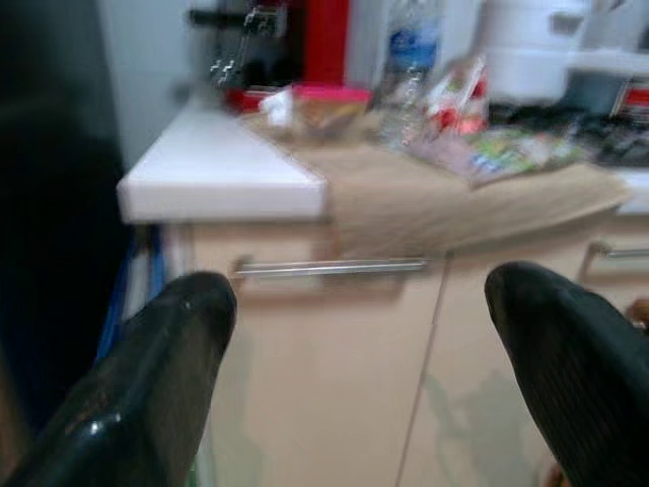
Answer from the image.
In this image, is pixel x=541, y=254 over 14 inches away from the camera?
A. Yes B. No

A.

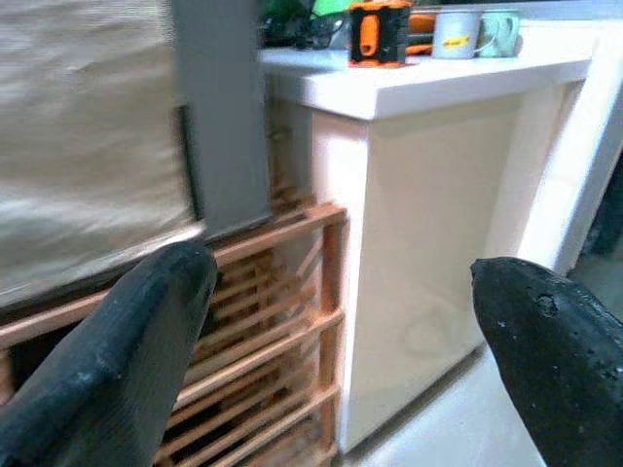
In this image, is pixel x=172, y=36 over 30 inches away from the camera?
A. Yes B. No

B.

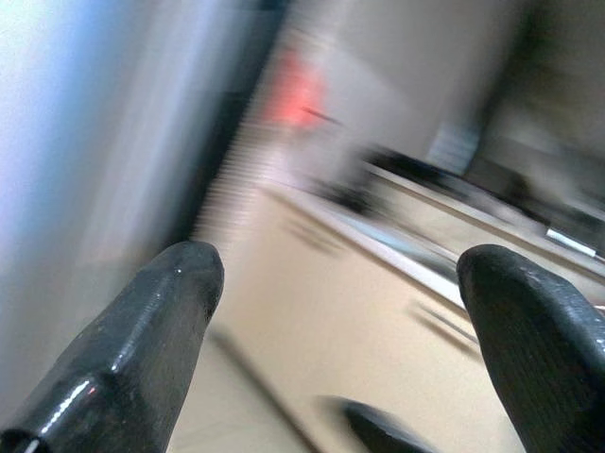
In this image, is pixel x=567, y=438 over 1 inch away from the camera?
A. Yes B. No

A.

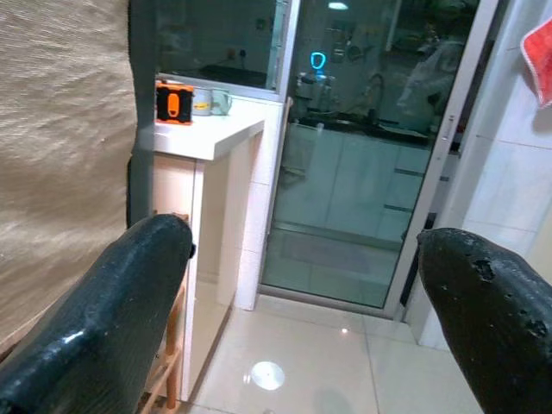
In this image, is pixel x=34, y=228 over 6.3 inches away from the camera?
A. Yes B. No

A.

